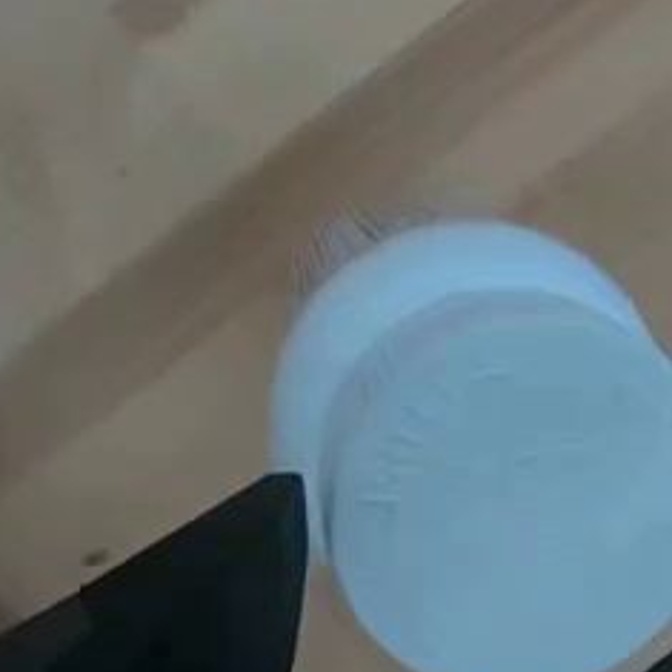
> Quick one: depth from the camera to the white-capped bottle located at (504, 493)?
about 10.9 cm
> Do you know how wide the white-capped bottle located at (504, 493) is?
about 4.7 cm
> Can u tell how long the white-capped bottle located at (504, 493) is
about 6.8 cm
